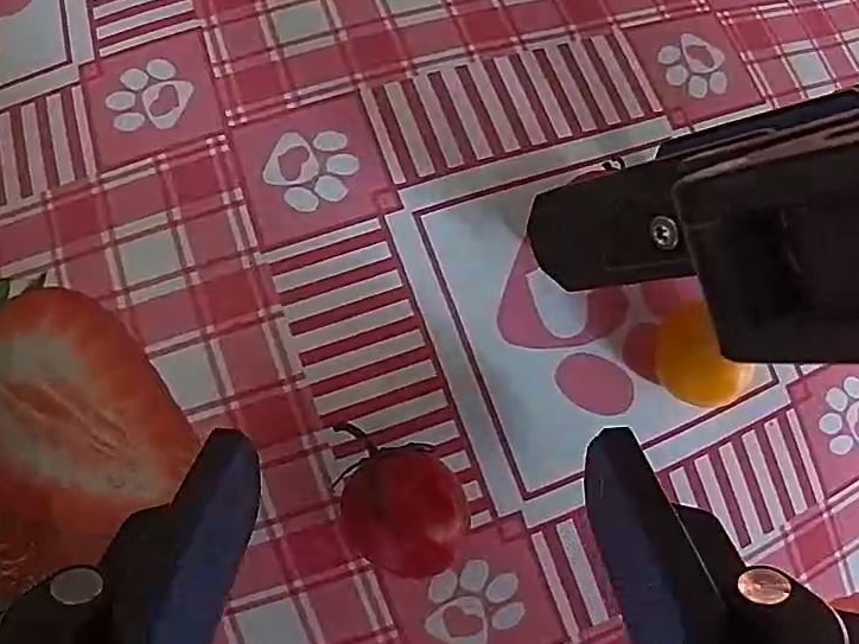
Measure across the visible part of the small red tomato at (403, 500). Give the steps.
Physical span ≈ 2.2 cm
Edges: (339, 502), (465, 499)
Apparent span = √((465 - 339)² + (502 - 499)²) = 126 px
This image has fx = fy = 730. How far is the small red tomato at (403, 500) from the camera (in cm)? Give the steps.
Distance = focal length × physical span / apparent span = 730 × 2.2 / 126 = 12.7 cm
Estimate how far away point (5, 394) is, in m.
0.129
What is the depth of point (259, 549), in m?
0.128
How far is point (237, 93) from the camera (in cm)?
15.4
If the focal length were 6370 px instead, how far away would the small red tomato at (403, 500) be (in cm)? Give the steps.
Distance = focal length × physical span / apparent span = 6370 × 2.2 / 126 = 111.2 cm
